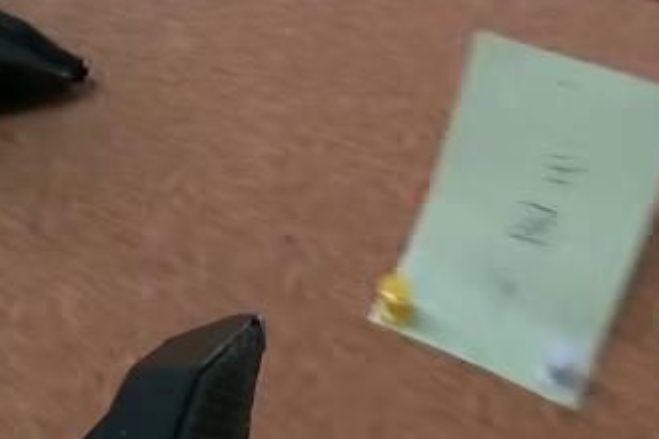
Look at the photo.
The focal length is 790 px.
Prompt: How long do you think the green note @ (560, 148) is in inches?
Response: About 2.9 inches

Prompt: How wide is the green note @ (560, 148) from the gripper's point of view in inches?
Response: About 2.0 inches

